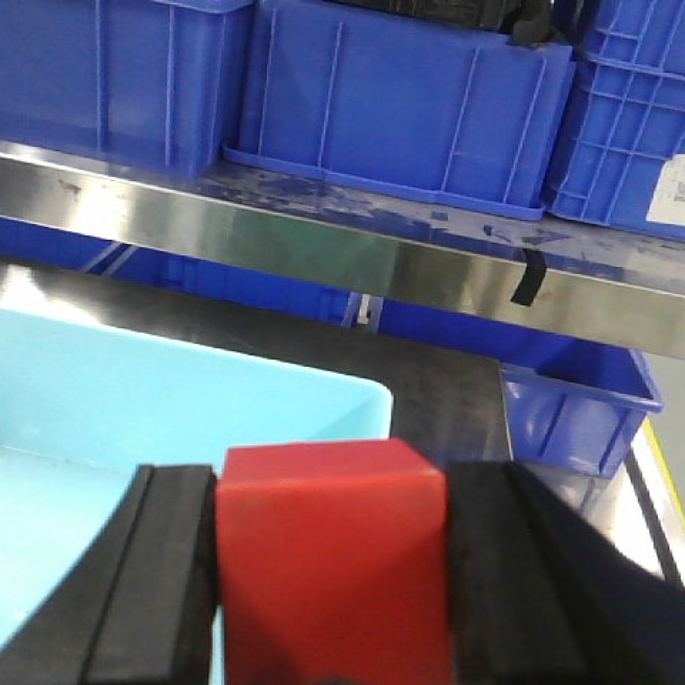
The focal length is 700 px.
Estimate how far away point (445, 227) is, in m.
0.669
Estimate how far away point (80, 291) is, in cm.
64.5
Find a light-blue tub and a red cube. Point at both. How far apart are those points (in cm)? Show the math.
Light-blue tub: pixel (50, 406), depth ≈ 43.6 cm
Red cube: pixel (333, 527), depth ≈ 9.7 cm
Gap across the image ≈ 17.1 cm
Depth gap = 43.6 - 9.7 = 33.9 cm
Total distance = √(gap across the image² + depth gap²) = √(17.1² + 33.9²) = 38.0 cm
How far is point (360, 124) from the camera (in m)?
0.739
